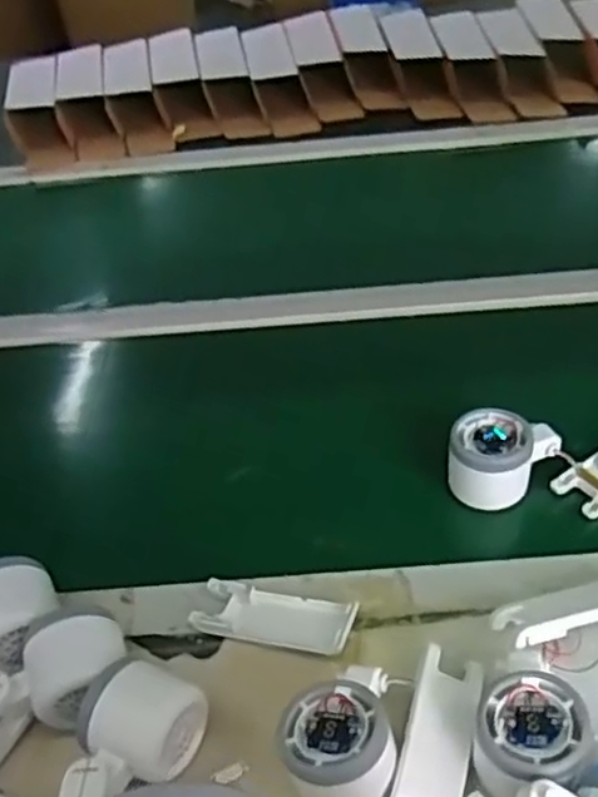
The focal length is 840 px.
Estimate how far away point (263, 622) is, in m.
0.551
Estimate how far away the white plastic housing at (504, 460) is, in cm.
63.2
